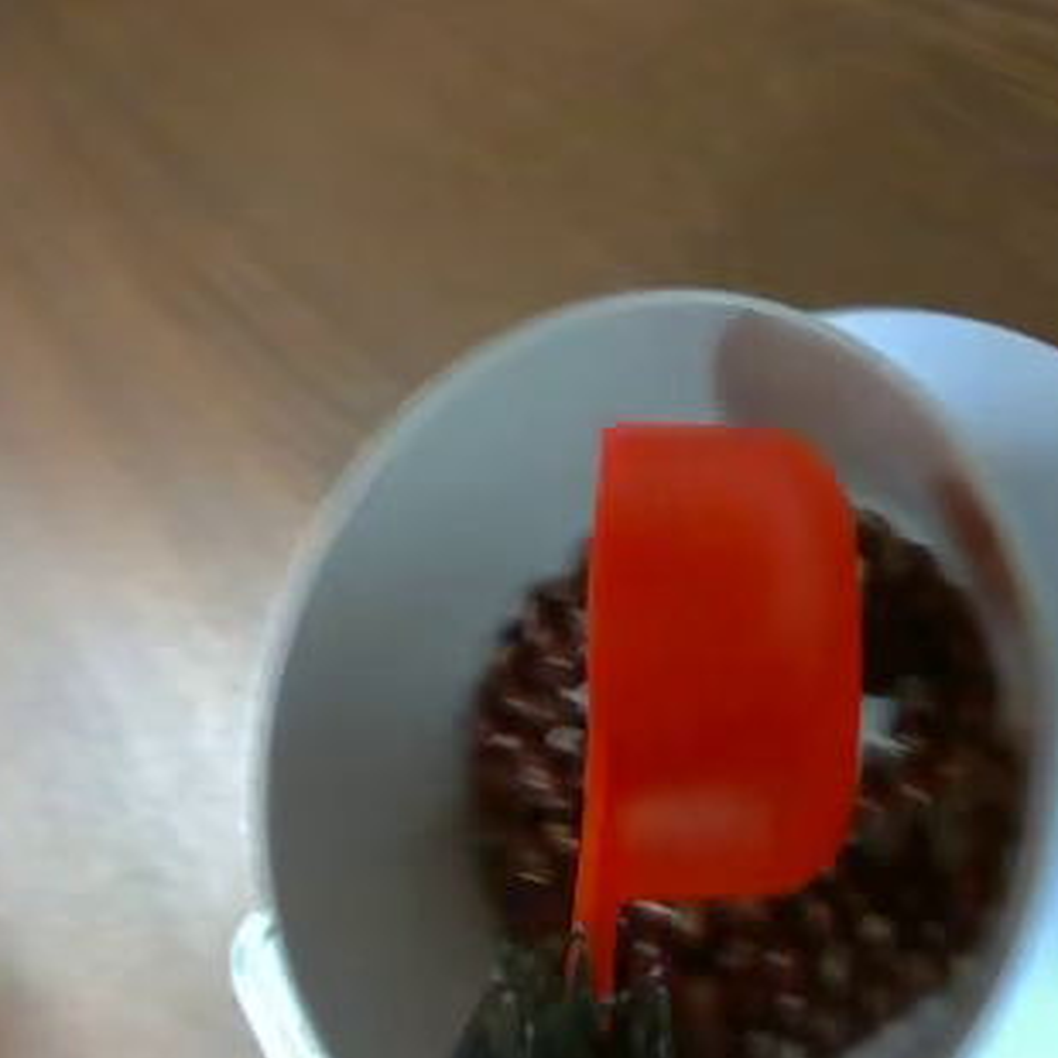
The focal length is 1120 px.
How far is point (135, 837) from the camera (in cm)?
32.5
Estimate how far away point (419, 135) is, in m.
0.323
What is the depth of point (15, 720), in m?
0.374
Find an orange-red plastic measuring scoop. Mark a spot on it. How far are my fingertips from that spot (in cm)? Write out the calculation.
Where the fingertips would meet: pixel (604, 1012), depth: about 9.5 cm
Orange-red plastic measuring scoop: pixel (727, 556), depth: about 11.2 cm
Ahead = object depth - fingertip depth = 11.2 - 9.5 = 1.7 cm
Right of the fingertips: about 1.2 cm
Down from the fingertips: about -4.0 cm
Total distance = sqrt(ahead^2 + right^2 + down^2) = sqrt(1.7^2 + 1.2^2 + (-4.0)^2) = 4.5 cm
